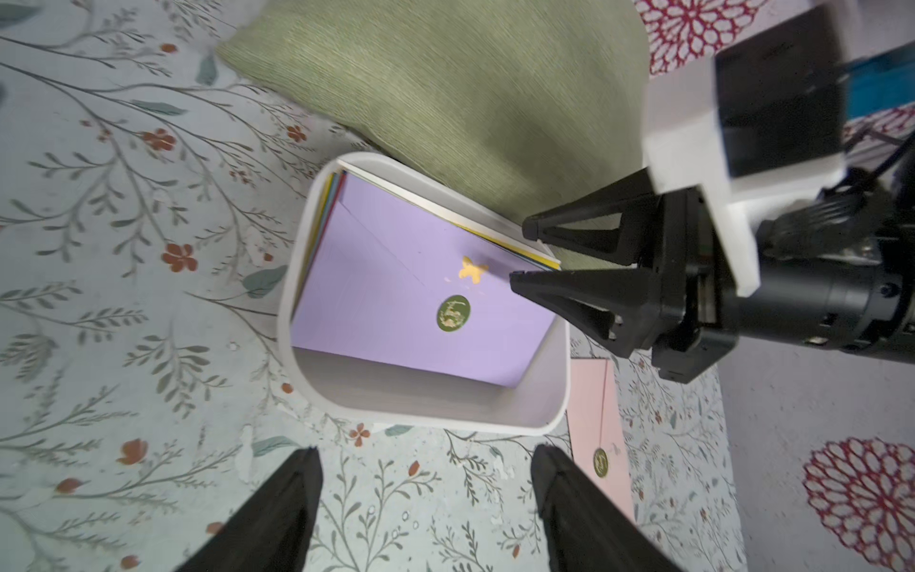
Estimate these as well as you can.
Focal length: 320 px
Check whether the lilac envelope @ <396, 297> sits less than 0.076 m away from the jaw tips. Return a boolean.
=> False
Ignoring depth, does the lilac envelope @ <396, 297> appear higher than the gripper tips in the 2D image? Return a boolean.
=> True
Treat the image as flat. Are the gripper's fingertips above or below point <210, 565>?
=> Above
